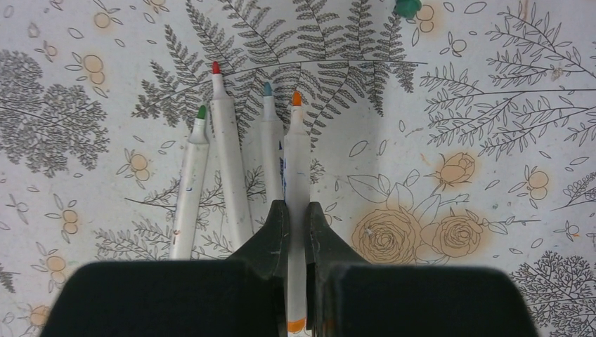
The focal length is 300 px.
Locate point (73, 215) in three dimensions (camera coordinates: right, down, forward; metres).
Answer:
(-0.144, 0.027, 0.190)

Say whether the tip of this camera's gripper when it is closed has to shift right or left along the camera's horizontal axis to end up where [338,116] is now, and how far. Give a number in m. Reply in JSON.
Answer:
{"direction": "right", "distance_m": 0.021}

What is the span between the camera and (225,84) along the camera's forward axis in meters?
0.17

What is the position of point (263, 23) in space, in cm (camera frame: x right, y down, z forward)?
(-2.0, -7.8, 15.9)

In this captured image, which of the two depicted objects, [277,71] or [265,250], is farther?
[277,71]

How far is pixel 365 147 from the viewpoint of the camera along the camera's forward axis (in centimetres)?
16.8

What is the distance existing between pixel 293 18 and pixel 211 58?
4.9cm

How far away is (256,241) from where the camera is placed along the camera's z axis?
0.09 meters

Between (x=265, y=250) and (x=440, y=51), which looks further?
(x=440, y=51)

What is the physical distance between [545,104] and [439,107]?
0.177ft

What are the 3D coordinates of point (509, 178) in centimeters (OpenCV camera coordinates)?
(11.5, 0.4, 16.6)

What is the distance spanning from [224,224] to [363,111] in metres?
0.10

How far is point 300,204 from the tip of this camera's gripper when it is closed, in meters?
0.02

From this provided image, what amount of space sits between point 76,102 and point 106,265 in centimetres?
18.4

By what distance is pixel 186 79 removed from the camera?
168mm

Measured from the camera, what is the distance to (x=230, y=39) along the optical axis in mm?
162

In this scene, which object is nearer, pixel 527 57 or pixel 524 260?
pixel 527 57

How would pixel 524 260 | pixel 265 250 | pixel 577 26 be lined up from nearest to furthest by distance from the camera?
pixel 265 250, pixel 577 26, pixel 524 260

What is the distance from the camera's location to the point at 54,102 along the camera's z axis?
0.18 meters

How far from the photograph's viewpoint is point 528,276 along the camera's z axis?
0.580 ft

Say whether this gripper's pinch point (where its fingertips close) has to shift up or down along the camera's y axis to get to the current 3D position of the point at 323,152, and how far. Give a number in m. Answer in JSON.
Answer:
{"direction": "up", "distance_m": 0.029}

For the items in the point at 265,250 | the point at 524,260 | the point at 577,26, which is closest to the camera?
the point at 265,250

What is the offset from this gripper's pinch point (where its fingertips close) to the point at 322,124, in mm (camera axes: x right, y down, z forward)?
(13, -44, 17)

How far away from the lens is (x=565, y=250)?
0.17 meters

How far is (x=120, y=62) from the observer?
0.17m

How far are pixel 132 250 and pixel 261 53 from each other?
0.15 m

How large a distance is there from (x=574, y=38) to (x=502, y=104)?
44 millimetres
